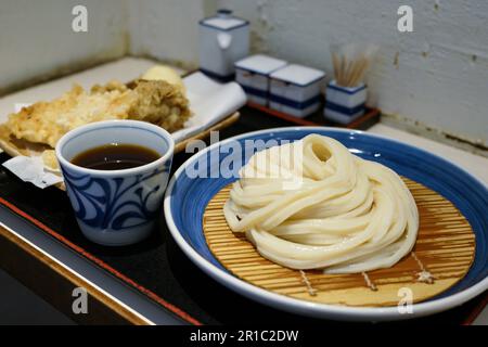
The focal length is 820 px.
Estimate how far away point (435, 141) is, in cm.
81.2
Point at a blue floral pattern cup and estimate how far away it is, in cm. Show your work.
Pixel: (116, 189)
Opposite edges: (114, 245), (117, 120)
Apparent span = √((117 − 114)² + (245 − 120)²) = 125 px
Physical span ≈ 9.2 cm
Distance from the camera = focal length × physical span ÷ apparent span = 820 × 9.2 ÷ 125 = 60.4 cm
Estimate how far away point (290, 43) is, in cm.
88.1
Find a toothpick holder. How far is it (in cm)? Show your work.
Pixel: (344, 102)
Opposite edges: (323, 111), (367, 93)
Apparent span = √((367 − 323)² + (111 − 93)²) = 48 px
Physical span ≈ 4.6 cm
Distance from the camera = focal length × physical span ÷ apparent span = 820 × 4.6 ÷ 48 = 78.6 cm
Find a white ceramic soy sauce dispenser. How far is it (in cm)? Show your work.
Pixel: (222, 45)
Opposite edges: (216, 78), (229, 10)
Apparent span = √((229 − 216)² + (78 − 10)²) = 69 px
Physical span ≈ 7.4 cm
Distance from the camera = focal length × physical span ÷ apparent span = 820 × 7.4 ÷ 69 = 87.9 cm
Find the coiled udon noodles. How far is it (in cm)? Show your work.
Pixel: (323, 208)
Opposite edges: (232, 189), (416, 228)
Apparent span = √((416 − 232)² + (228 − 189)²) = 188 px
Physical span ≈ 13.9 cm
Distance from the camera = focal length × physical span ÷ apparent span = 820 × 13.9 ÷ 188 = 60.6 cm
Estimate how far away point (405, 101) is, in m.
0.82
